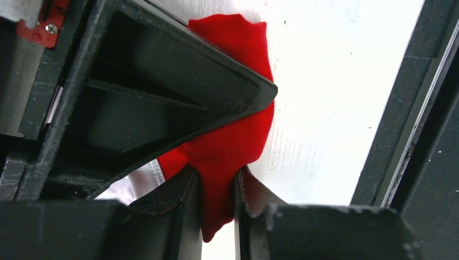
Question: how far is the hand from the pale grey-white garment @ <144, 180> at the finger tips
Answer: 0.058m

